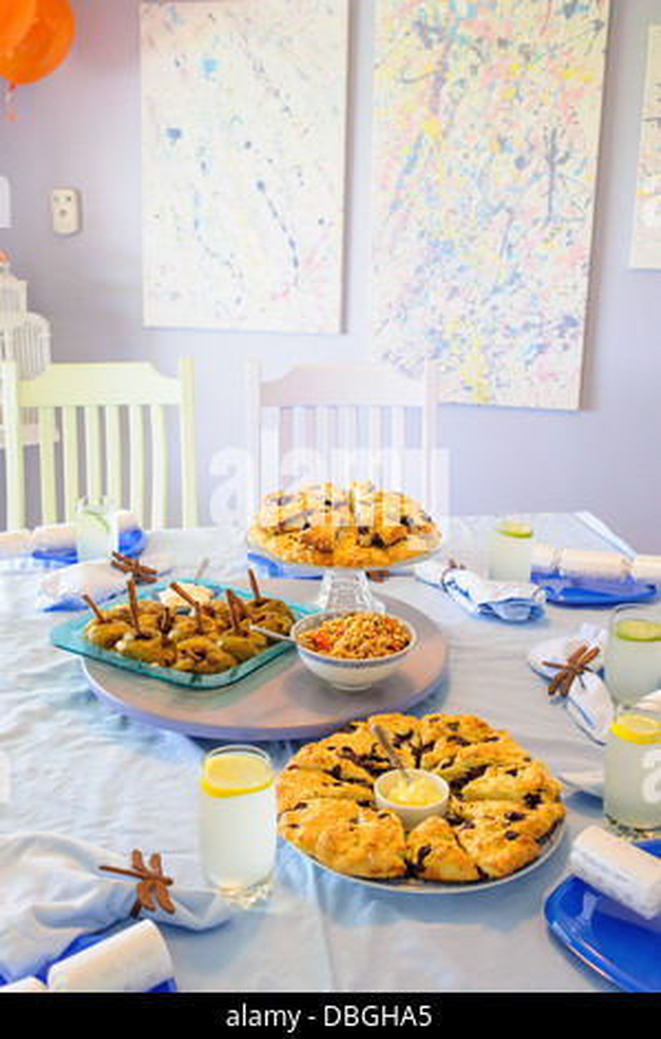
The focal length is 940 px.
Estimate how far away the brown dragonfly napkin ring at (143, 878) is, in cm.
74.7
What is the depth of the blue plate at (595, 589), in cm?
153.4
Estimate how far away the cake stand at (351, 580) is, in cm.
134.8
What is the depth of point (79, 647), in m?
1.122
